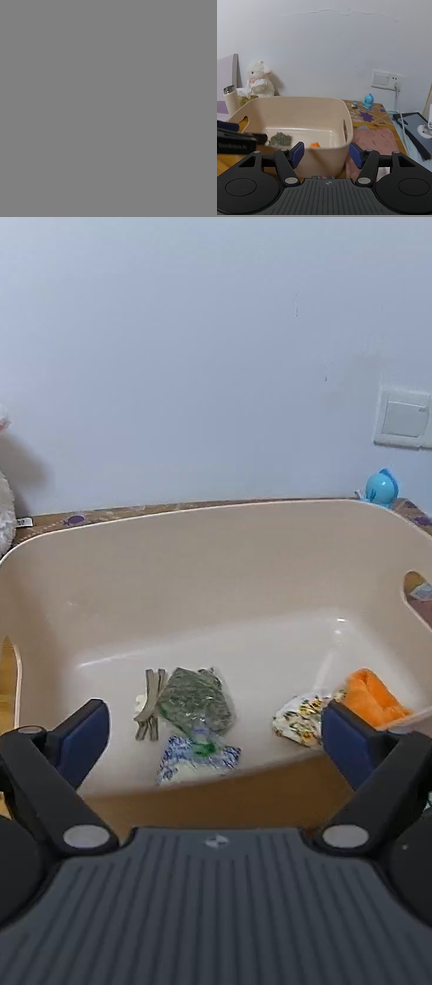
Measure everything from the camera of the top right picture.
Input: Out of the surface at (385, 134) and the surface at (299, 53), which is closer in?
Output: the surface at (385, 134)
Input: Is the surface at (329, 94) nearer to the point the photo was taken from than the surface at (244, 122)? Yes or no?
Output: no
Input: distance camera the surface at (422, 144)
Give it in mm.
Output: 386 millimetres
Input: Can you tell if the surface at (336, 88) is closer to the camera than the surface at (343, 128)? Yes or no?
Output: no
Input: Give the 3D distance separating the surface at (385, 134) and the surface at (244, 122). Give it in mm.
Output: 525 millimetres
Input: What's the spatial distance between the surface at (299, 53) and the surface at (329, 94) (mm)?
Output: 268 millimetres
